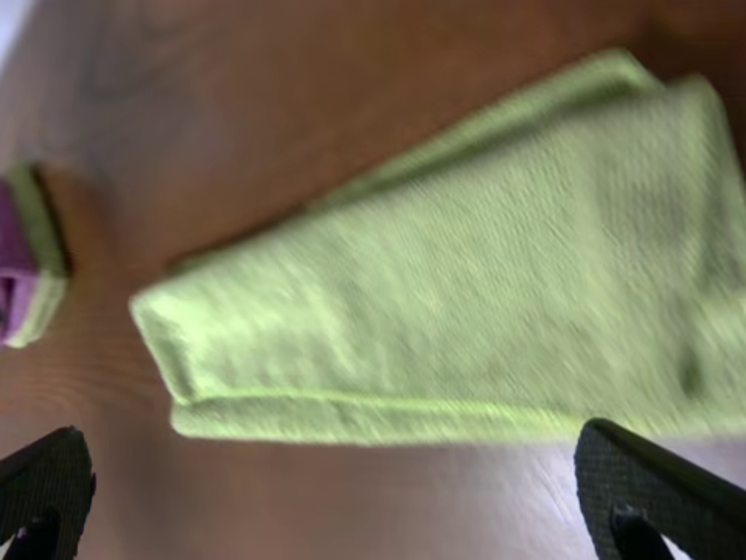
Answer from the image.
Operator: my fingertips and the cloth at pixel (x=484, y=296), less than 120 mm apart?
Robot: yes
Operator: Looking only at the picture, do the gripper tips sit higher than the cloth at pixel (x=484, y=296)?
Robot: no
